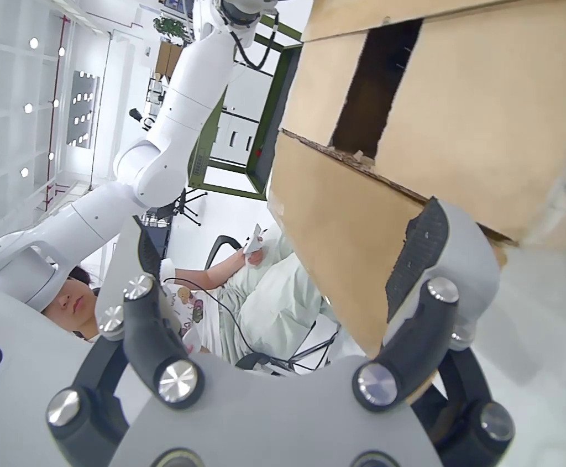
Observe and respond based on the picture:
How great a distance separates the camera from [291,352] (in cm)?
83.7

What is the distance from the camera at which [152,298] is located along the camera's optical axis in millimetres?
79

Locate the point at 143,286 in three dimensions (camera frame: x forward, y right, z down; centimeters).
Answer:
(8.1, -4.3, 1.6)

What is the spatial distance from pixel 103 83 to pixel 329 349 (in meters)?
6.82

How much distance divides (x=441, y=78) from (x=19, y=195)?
7623 millimetres

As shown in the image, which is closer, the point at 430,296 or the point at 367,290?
the point at 430,296

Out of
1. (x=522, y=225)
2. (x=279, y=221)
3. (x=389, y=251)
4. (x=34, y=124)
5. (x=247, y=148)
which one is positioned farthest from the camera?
(x=34, y=124)

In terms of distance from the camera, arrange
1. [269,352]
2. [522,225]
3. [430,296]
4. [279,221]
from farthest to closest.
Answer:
[269,352], [279,221], [522,225], [430,296]

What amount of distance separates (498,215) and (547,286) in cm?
17.0

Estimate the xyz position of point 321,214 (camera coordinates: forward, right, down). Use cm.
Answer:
(25.5, 3.5, -1.8)

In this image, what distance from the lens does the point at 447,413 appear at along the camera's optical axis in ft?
0.23

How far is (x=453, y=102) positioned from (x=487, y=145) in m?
0.03

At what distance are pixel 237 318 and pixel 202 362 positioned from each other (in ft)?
2.75

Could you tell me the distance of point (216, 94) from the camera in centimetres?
44.0

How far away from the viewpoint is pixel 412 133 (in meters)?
0.16

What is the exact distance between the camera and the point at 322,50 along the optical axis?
0.27 metres

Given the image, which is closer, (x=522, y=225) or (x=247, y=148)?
(x=522, y=225)

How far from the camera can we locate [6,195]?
483.4 cm

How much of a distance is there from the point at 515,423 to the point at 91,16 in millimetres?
7680

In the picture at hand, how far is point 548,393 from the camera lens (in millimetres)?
212

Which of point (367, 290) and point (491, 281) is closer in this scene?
point (491, 281)

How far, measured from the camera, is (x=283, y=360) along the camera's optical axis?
2.825ft

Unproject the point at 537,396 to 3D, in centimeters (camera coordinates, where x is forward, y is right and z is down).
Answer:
(22.0, 22.3, 14.5)
